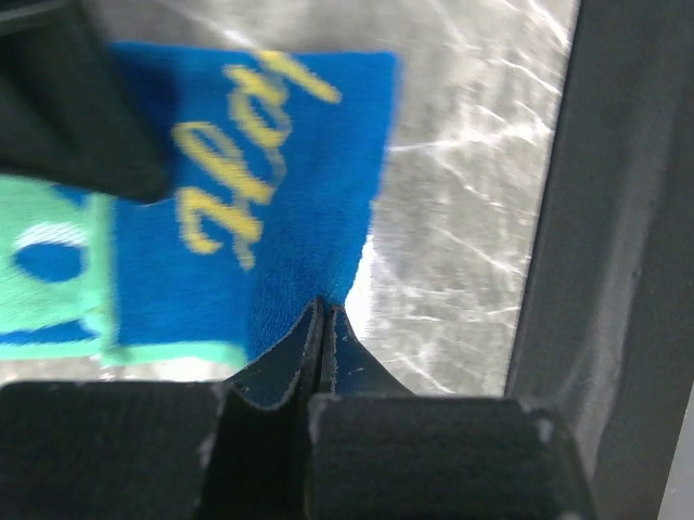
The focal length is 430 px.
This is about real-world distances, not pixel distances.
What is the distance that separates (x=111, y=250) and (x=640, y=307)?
26.8cm

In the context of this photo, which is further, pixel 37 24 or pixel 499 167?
pixel 499 167

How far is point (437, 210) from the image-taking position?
0.205m

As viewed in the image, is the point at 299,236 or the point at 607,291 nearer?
the point at 299,236

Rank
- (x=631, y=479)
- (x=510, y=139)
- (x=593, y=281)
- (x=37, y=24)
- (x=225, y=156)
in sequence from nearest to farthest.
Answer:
(x=37, y=24) < (x=225, y=156) < (x=510, y=139) < (x=593, y=281) < (x=631, y=479)

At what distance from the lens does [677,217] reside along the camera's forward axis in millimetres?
225

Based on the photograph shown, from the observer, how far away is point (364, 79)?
182 millimetres

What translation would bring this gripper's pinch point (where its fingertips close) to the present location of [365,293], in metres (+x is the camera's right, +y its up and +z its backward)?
(0.016, 0.003, -0.058)

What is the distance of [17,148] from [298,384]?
11.2 centimetres

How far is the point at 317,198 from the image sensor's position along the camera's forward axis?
18.1 cm

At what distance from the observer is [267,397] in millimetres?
71

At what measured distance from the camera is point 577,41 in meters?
0.199

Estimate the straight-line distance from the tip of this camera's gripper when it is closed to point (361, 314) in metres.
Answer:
0.062

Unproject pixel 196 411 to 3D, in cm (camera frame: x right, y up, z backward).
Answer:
(-1.2, -1.2, -3.3)

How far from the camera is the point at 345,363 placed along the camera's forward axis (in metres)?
0.091

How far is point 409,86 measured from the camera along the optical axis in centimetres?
19.0

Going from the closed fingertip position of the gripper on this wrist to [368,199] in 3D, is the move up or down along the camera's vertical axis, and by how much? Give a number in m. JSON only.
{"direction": "up", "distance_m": 0.046}

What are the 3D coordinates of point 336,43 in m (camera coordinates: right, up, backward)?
(-0.004, 0.094, -0.181)

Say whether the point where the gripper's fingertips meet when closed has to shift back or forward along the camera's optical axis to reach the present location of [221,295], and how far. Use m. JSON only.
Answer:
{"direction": "forward", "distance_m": 0.035}

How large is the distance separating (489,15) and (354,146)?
87mm

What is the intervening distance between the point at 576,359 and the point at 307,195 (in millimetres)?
174

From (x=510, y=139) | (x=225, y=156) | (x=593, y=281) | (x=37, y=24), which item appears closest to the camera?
(x=37, y=24)

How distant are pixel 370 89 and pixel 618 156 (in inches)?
5.25

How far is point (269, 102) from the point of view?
17.4 cm

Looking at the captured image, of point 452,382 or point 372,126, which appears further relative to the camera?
point 452,382

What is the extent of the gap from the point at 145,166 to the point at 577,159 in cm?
19.8

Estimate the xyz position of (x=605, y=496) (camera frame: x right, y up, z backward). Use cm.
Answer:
(16.0, -14.4, -25.8)
